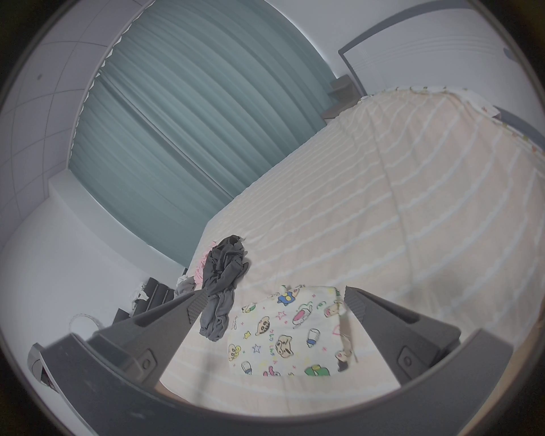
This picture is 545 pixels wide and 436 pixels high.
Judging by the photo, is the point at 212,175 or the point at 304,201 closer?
the point at 304,201

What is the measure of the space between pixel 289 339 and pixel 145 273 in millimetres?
2461

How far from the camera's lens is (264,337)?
0.278 meters

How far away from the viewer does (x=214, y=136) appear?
1300 millimetres

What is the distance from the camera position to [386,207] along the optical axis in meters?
0.320

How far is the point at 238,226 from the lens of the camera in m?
0.902

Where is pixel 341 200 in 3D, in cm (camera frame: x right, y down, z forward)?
(22.6, -5.8, 45.2)

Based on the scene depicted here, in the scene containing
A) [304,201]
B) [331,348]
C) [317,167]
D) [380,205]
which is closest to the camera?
[331,348]

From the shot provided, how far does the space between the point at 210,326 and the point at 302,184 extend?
704 mm

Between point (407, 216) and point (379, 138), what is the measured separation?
372 millimetres

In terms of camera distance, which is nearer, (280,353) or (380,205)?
(280,353)

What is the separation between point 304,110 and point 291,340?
66.30 inches

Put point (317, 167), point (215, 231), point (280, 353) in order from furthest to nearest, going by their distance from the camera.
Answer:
1. point (215, 231)
2. point (317, 167)
3. point (280, 353)

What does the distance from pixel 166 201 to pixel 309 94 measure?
203.9 centimetres

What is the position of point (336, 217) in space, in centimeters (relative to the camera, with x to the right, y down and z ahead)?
(19.5, -0.4, 42.5)

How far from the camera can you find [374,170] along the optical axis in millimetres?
416

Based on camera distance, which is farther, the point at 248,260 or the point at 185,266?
the point at 185,266

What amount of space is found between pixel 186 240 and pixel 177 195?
29.45 inches

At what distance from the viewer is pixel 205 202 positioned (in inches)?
66.87

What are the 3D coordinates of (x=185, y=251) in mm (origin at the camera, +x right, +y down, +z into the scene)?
(-1372, 516, 2107)

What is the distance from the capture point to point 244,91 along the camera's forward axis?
3.576 ft

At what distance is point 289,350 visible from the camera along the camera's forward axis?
0.751 ft

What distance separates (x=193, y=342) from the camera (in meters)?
0.461
